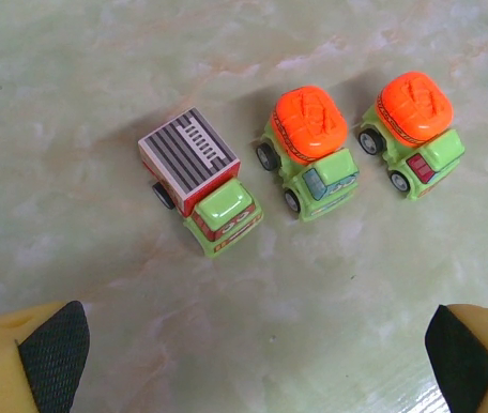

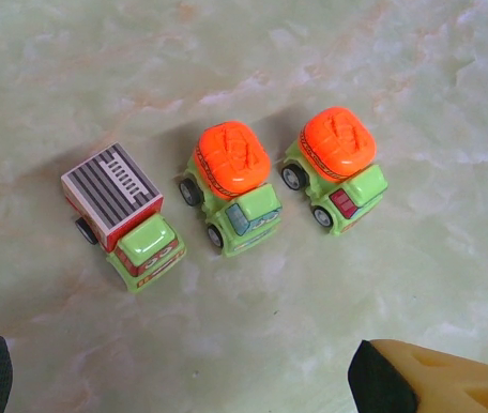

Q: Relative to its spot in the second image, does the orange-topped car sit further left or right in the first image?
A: right
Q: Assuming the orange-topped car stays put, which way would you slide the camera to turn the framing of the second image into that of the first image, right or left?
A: left
